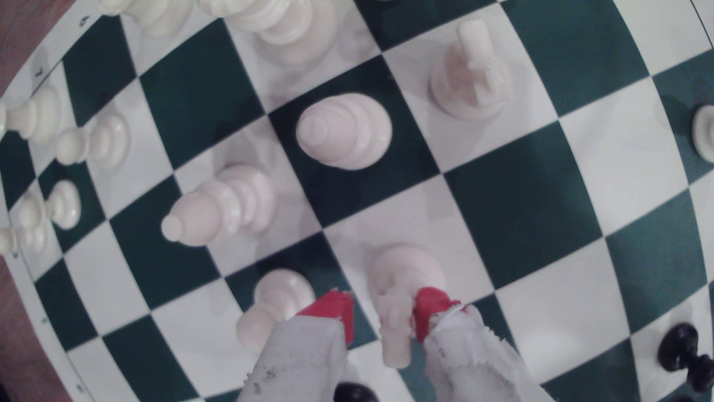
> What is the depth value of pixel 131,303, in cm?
14.7
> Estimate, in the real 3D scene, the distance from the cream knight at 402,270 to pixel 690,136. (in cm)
10.5
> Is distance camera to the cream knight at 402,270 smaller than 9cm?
no
